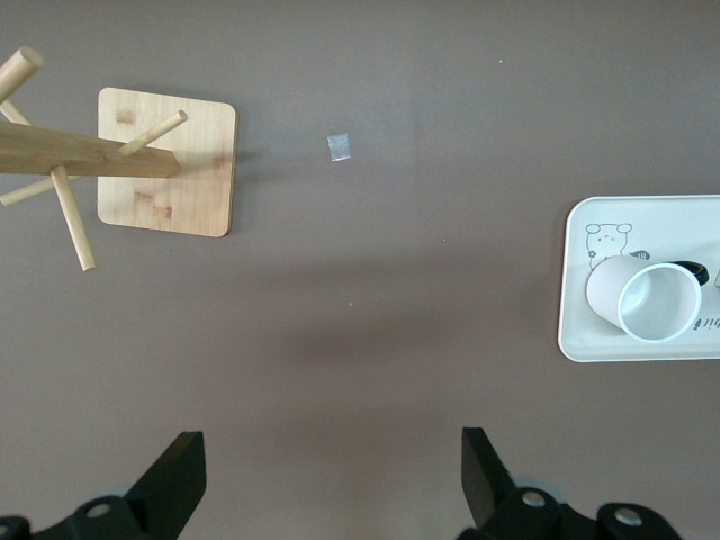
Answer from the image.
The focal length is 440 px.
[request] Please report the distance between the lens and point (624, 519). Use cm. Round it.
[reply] 9 cm
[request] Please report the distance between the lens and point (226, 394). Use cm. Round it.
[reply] 59 cm
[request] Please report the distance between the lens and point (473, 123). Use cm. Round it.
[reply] 53 cm
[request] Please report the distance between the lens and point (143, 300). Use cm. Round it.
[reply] 56 cm
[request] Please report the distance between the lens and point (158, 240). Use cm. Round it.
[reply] 55 cm
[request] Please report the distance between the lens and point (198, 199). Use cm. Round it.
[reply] 53 cm
